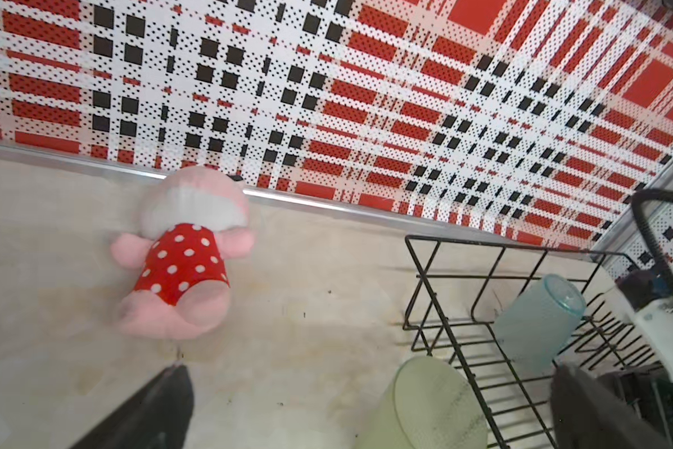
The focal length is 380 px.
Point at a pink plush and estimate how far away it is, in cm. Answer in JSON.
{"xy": [195, 211], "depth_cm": 38.7}
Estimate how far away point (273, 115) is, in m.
0.547
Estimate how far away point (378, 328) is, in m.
0.462
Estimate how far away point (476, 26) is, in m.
0.526
